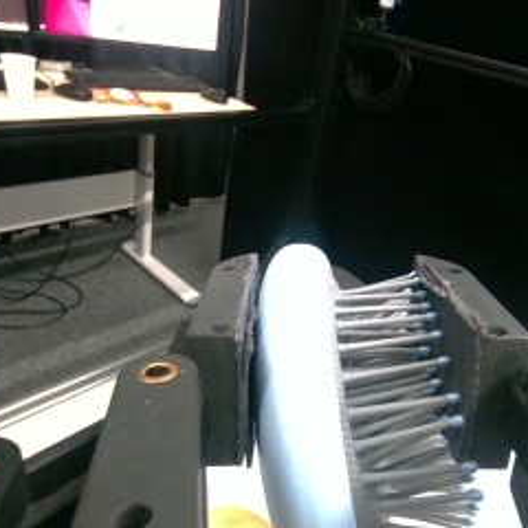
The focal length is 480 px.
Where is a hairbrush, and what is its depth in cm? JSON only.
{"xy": [311, 383], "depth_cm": 8.0}
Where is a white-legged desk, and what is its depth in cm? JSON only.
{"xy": [27, 111], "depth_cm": 105.3}
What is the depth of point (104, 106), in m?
1.182
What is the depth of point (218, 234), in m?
2.270
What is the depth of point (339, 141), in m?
1.568
